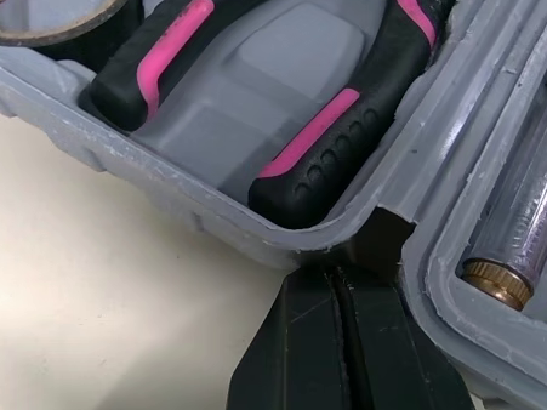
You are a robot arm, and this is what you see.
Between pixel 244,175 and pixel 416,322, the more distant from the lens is pixel 244,175.
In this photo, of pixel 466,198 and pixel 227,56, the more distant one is pixel 227,56.
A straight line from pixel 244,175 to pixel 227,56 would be 0.032 meters long.
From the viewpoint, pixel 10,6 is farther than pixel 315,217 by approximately 0.023 meters.
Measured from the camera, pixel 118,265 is 0.098 meters away.
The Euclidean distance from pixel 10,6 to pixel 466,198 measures 0.107 meters.
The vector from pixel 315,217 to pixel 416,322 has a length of 0.027 meters.
